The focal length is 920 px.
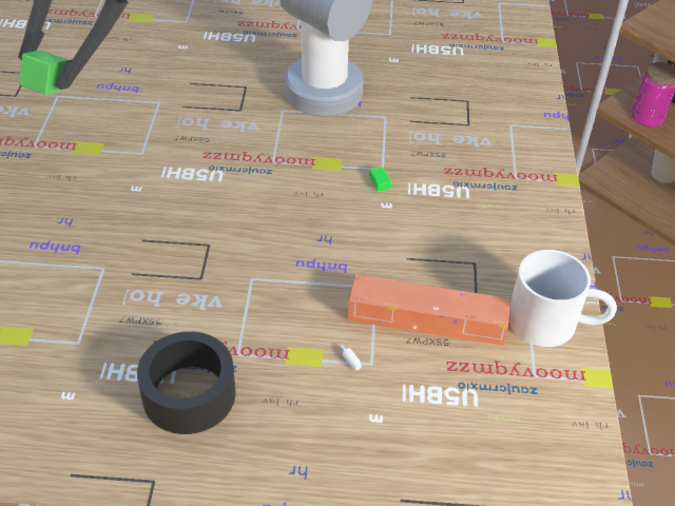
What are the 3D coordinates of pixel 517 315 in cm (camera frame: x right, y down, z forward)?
(20.8, 7.3, 106.9)

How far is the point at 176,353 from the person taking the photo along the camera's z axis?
3.340 feet

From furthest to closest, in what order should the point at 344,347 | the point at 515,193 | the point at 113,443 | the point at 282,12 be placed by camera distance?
1. the point at 282,12
2. the point at 515,193
3. the point at 344,347
4. the point at 113,443

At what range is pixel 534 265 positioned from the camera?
1.082 metres

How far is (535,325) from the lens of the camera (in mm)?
1053

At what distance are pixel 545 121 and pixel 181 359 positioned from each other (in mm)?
667

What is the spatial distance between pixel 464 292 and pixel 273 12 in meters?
0.704

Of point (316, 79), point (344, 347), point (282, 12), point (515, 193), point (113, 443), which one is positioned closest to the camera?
point (113, 443)

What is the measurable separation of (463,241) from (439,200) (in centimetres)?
8.1

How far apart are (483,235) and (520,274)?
0.534ft

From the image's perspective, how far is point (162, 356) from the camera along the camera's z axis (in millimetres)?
1007

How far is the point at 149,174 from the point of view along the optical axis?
4.146ft

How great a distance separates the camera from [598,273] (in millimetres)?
2132

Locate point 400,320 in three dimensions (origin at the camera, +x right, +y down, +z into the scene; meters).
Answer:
(0.073, 0.079, 1.075)

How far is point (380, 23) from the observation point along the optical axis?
5.045 feet

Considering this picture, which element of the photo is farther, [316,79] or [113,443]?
[316,79]

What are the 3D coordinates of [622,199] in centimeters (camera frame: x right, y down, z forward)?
(70.7, -13.2, 228.5)

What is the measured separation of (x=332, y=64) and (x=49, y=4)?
1.502ft

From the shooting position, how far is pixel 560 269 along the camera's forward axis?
1085 millimetres

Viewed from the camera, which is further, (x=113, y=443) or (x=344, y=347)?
(x=344, y=347)

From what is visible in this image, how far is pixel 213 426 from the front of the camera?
0.987 metres

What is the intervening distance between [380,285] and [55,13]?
0.815 metres

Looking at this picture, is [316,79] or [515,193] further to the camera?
[316,79]
